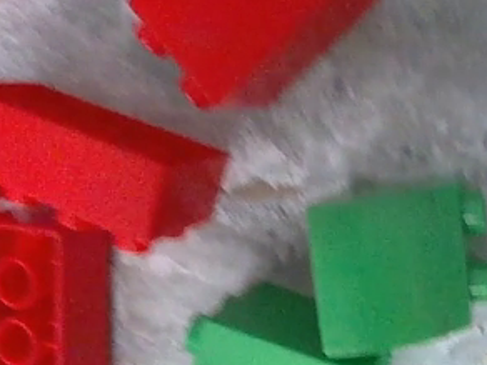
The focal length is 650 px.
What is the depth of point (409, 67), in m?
0.153
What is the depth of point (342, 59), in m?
0.157
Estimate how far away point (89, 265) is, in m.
0.167
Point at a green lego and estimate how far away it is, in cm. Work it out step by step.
Pixel: (396, 277)
Endpoints: (392, 188), (411, 342)
Size in pixels = √((411 − 392)² + (342 − 188)²) = 155 px
Real size ≈ 3.1 cm
Distance from the camera = focal length × real size ÷ size in pixels = 650 × 3.1 ÷ 155 = 13.0 cm
